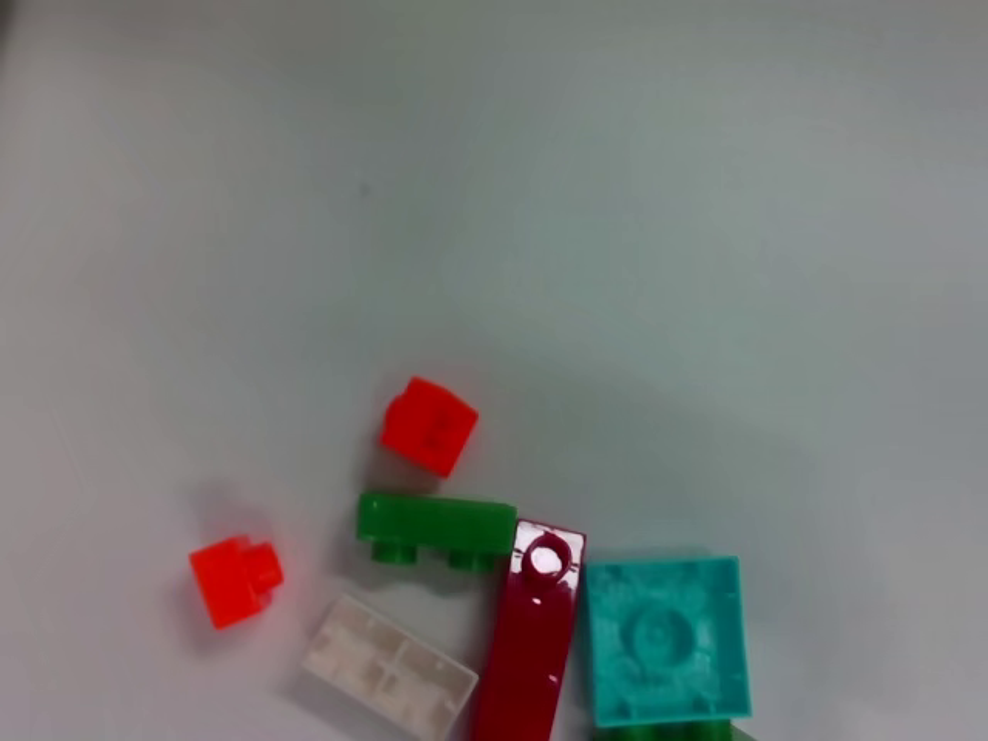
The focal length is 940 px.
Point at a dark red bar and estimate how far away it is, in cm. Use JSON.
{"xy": [530, 642], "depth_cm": 18.9}
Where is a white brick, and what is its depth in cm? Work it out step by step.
Position in the image: (386, 667)
Edges: (317, 627), (459, 715)
Apparent span = √((459 − 317)² + (715 − 627)²) = 167 px
Real span ≈ 3.5 cm
Depth = focal length × real span ÷ apparent span = 940 × 3.5 ÷ 167 = 19.7 cm
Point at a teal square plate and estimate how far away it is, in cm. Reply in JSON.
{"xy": [666, 638], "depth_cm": 19.2}
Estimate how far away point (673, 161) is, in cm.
21.5
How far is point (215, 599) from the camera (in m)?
0.181
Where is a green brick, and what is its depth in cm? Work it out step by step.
Position in the image: (436, 528)
Edges: (357, 524), (513, 540)
Apparent span = √((513 − 357)² + (540 − 524)²) = 157 px
Real span ≈ 3.1 cm
Depth = focal length × real span ÷ apparent span = 940 × 3.1 ÷ 157 = 18.6 cm
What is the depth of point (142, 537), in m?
0.195
